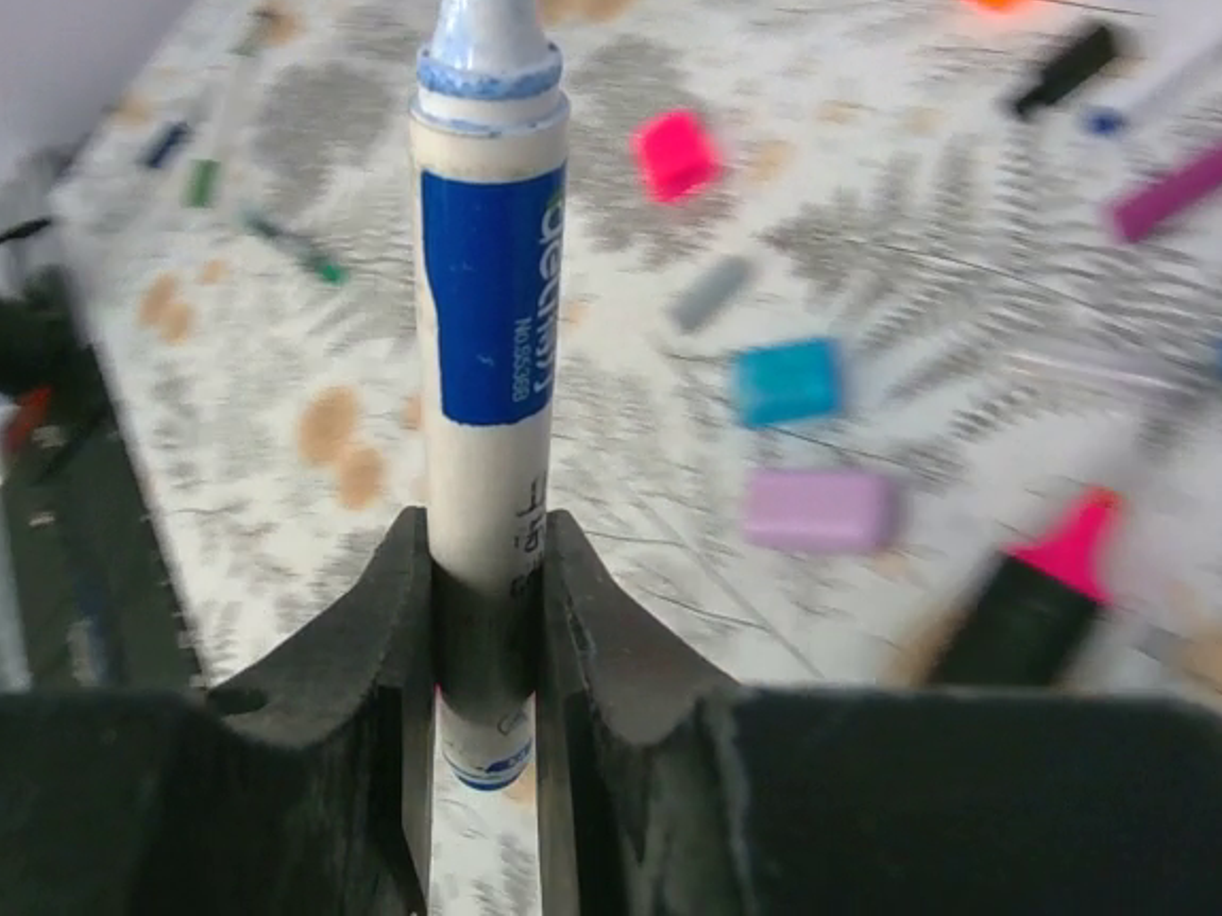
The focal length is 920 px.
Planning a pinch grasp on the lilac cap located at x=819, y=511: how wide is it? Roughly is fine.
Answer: 2 centimeters
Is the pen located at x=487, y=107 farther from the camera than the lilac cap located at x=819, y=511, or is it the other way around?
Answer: the lilac cap
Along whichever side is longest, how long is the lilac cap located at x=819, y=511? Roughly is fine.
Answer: 4 centimeters
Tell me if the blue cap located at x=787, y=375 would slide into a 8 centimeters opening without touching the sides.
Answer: yes
